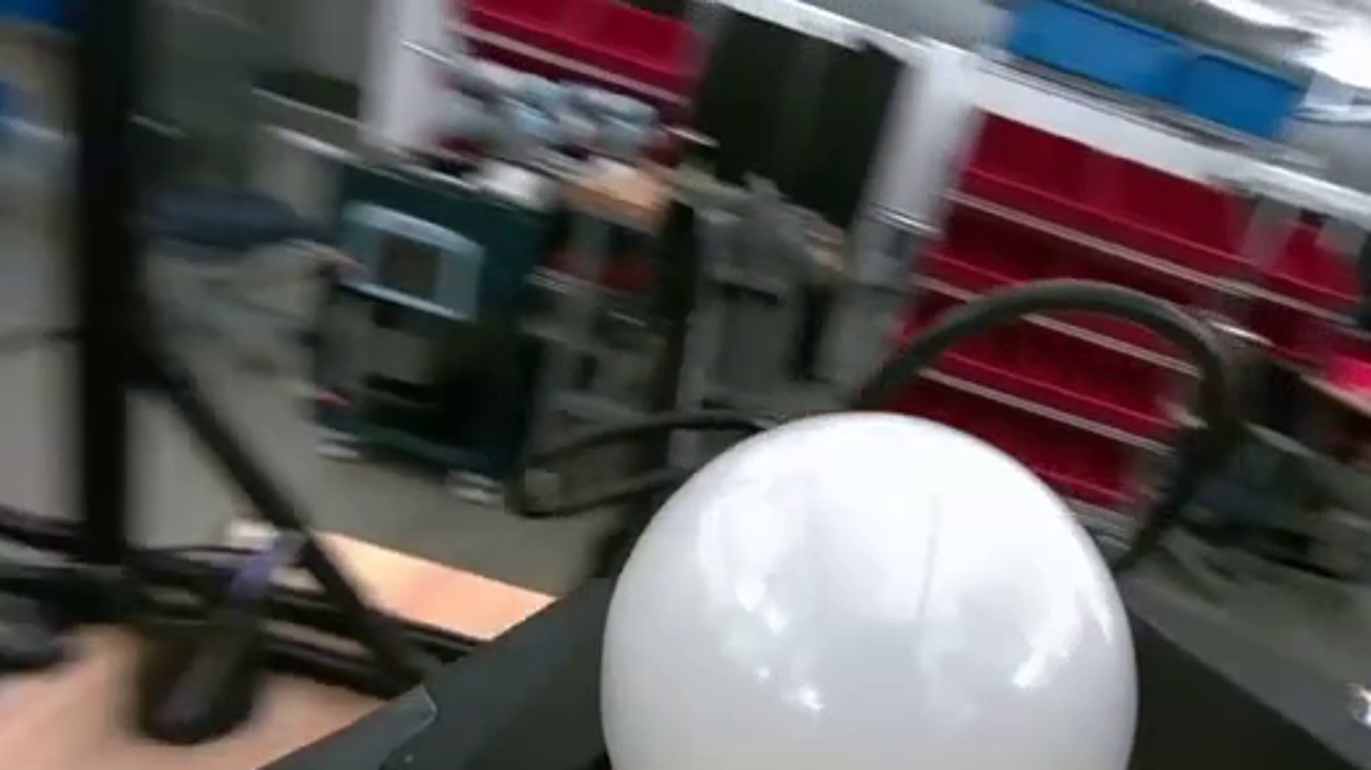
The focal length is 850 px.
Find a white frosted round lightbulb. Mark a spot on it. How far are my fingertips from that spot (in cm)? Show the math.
Where the fingertips would meet: at (864, 610), depth ~ 10.9 cm
White frosted round lightbulb: at (873, 679), depth ~ 7.8 cm
Forward = object depth - fingertip depth = 7.8 - 10.9 = -3.1 cm
Right of the fingertips ~ -0.2 cm
Down from the fingertips ~ 0.1 cm
Distance = sqrt(forward**2 + right**2 + down**2) = sqrt((-3.1)**2 + (-0.2)**2 + 0.1**2) = 3.1 cm
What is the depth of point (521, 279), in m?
2.343
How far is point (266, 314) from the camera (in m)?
3.148
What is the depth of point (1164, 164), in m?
3.251
